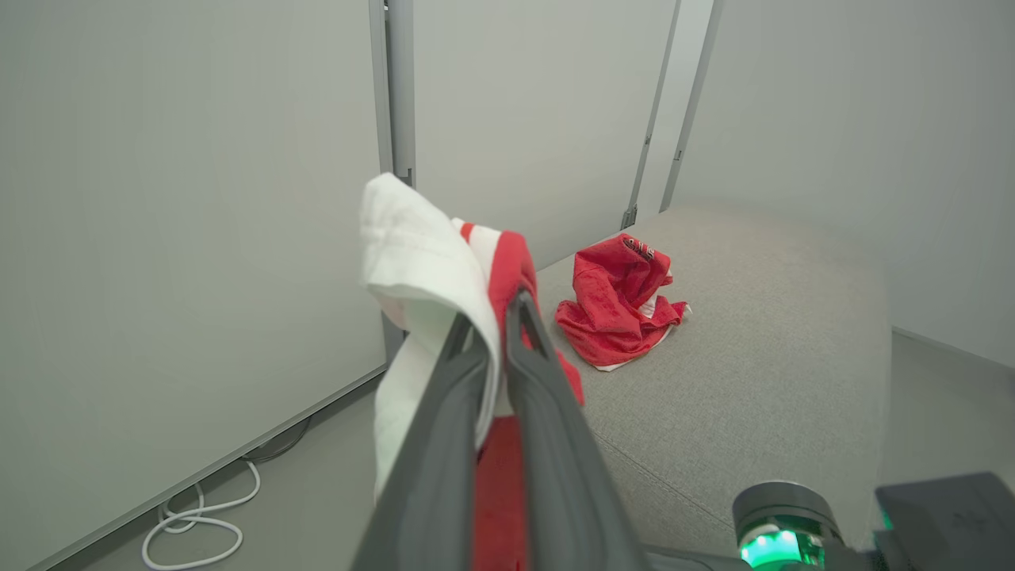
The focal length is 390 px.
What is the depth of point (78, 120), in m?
0.375
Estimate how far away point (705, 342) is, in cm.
51.3
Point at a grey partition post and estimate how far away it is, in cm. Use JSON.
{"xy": [699, 76], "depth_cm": 119.7}
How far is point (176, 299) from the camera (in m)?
0.504
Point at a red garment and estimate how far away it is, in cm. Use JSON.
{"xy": [614, 326], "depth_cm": 46.3}
